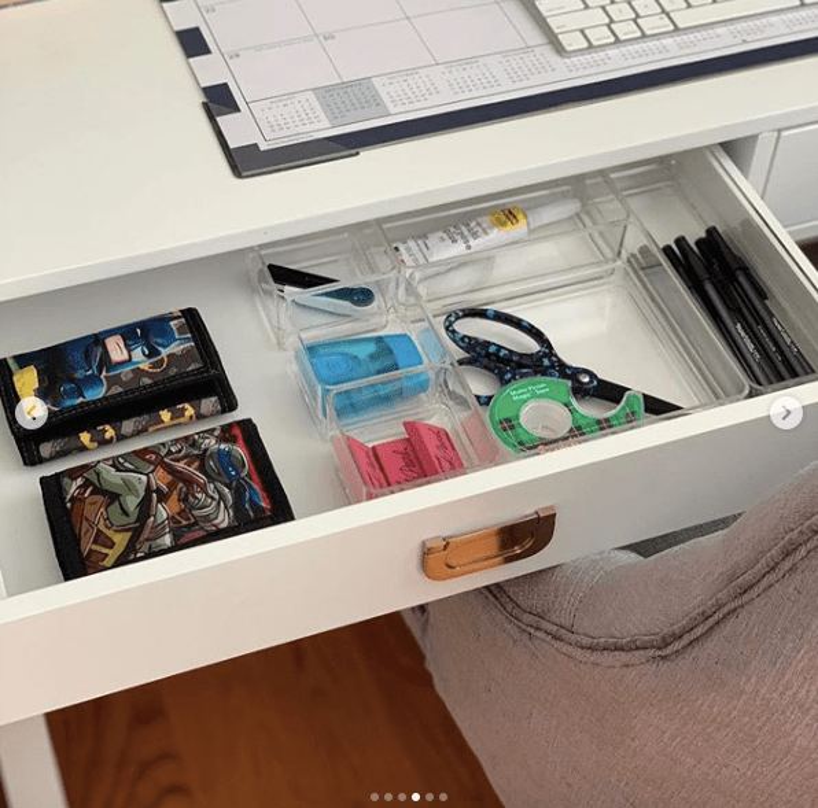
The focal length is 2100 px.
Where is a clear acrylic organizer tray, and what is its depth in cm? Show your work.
Location: (409, 435)
Opposite edges: (334, 453), (483, 419)
Size in the image = √((483 - 334)² + (453 - 419)²) = 153 px
True size ≈ 8.3 cm
Distance from the camera = focal length × true size / size in the image = 2100 × 8.3 / 153 = 113.9 cm
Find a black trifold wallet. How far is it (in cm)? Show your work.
Location: (164, 498)
Opposite edges: (48, 526), (273, 471)
Size in the image = √((273 - 48)² + (526 - 471)²) = 232 px
True size ≈ 12.1 cm
Distance from the camera = focal length × true size / size in the image = 2100 × 12.1 / 232 = 109.5 cm
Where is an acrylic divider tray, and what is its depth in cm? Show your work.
Location: (594, 313)
Opposite edges: (422, 277), (740, 371)
Size in the image = √((740 - 422)² + (371 - 277)²) = 332 px
True size ≈ 19.2 cm
Distance from the camera = focal length × true size / size in the image = 2100 × 19.2 / 332 = 121.4 cm
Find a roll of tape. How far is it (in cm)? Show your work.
Location: (551, 413)
Opposite edges: (489, 414), (644, 410)
Size in the image = √((644 - 489)² + (414 - 410)²) = 155 px
True size ≈ 8.5 cm
Distance from the camera = focal length × true size / size in the image = 2100 × 8.5 / 155 = 115.2 cm
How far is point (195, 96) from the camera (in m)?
1.178
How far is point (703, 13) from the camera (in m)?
1.218
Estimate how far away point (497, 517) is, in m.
1.067
